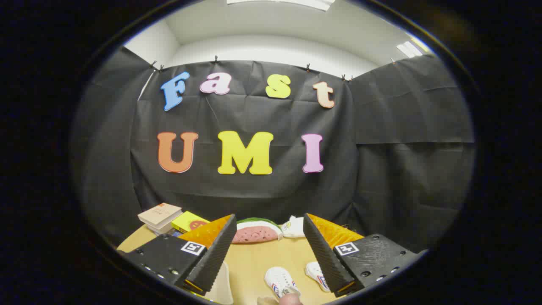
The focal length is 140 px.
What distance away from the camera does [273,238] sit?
1.846ft

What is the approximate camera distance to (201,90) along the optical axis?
78.1 centimetres

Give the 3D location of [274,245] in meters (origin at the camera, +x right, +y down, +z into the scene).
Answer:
(-0.004, 0.506, 0.532)

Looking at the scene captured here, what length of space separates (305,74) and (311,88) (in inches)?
7.06

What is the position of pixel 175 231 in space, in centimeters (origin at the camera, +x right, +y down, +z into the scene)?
(-50.2, 43.6, 43.1)

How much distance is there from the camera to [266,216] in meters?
0.84

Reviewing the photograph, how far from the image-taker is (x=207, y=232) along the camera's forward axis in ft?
0.30

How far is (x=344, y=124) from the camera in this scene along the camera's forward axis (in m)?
0.99

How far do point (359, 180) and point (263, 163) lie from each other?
0.80 metres

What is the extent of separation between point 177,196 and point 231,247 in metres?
0.55

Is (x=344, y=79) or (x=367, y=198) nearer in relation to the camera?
(x=367, y=198)

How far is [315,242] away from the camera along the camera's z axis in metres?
0.10

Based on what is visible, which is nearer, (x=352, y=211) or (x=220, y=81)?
(x=220, y=81)

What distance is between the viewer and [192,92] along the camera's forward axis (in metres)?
0.77

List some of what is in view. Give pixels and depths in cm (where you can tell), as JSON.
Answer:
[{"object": "yellow box", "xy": [189, 221], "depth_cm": 51.5}, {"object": "watermelon-slice plush", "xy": [257, 231], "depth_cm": 54.7}, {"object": "small white plush", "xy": [293, 227], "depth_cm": 60.4}, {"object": "wooden table", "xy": [262, 258]}]

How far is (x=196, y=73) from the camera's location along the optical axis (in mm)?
760

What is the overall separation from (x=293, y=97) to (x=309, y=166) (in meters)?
0.59
